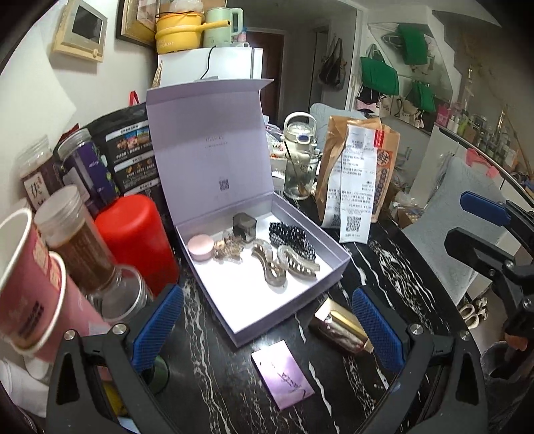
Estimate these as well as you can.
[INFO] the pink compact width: 4.9 cm
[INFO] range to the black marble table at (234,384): 20.8 cm
